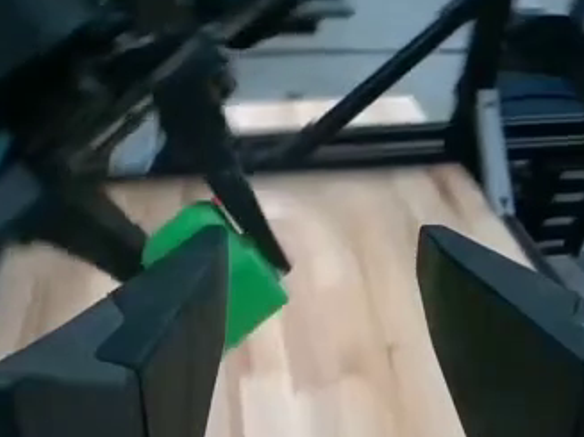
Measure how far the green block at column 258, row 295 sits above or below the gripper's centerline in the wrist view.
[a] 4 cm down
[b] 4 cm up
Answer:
[a]
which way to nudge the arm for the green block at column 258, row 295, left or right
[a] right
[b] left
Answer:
[b]
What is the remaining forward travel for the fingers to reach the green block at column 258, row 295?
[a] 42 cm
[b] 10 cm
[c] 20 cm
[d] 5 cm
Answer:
[d]
